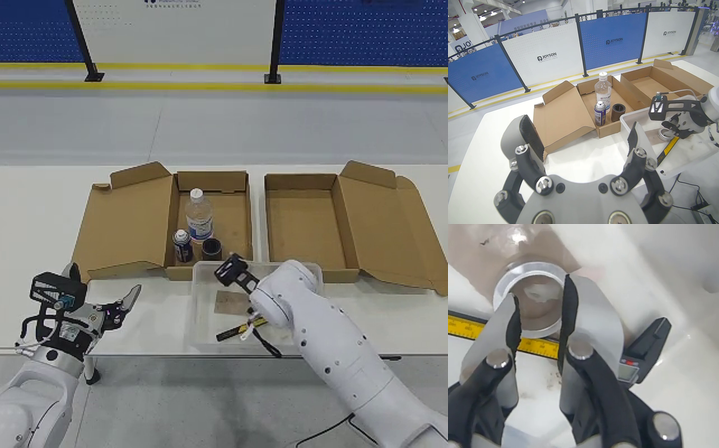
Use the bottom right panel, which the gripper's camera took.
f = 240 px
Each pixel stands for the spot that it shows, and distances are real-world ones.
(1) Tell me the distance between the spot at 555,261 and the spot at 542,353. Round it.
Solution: approximately 6 cm
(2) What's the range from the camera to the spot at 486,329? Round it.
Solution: approximately 10 cm
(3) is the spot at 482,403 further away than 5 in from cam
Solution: nope
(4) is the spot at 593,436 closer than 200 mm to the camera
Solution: yep
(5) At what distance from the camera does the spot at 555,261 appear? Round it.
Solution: approximately 14 cm
